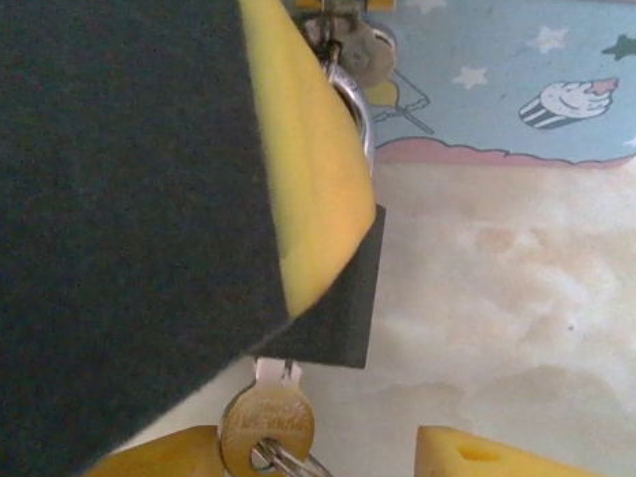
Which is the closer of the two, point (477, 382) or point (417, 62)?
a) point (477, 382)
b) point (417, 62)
b)
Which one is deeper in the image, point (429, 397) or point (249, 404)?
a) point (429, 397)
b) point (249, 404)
a)
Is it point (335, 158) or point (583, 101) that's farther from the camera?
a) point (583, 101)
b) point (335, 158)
a)
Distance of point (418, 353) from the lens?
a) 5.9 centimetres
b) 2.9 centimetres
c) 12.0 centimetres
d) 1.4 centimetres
c)
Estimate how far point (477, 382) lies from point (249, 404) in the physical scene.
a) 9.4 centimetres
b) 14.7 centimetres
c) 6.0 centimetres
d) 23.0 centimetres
c)
